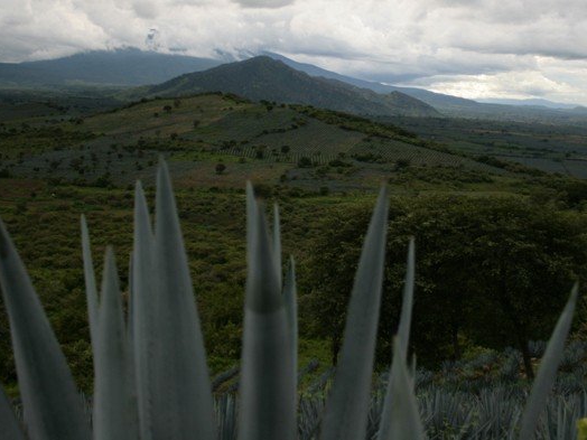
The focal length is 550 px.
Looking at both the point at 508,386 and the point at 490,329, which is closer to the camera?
the point at 508,386

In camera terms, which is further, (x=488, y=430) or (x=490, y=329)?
(x=490, y=329)

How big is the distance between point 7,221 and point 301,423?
51.9m

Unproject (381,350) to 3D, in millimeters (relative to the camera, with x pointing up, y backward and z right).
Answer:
(-3822, -15993, 2574)

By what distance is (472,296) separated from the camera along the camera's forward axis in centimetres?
1423

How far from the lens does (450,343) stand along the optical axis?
1814cm

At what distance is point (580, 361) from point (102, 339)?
13.0 metres

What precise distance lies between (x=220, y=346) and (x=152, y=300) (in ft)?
66.5

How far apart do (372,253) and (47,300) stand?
25.0m

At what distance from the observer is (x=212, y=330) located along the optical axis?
22.7 m

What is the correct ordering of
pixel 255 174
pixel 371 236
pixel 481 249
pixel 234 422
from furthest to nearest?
pixel 255 174 > pixel 481 249 > pixel 234 422 > pixel 371 236

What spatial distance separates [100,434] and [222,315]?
2432 cm

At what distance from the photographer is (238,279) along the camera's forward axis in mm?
32647

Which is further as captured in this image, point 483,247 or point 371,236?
point 483,247

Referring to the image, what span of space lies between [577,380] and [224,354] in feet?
49.7

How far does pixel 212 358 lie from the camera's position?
2022 cm

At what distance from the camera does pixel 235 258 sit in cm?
3834

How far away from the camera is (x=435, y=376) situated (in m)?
11.5

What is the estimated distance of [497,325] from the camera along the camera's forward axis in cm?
1488

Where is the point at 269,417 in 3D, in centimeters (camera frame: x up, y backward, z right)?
(-43, -121, -5)

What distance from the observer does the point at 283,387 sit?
1192 mm

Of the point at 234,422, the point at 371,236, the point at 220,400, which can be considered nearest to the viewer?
the point at 371,236

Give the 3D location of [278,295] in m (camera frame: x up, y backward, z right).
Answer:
(-0.15, -1.09, -0.03)
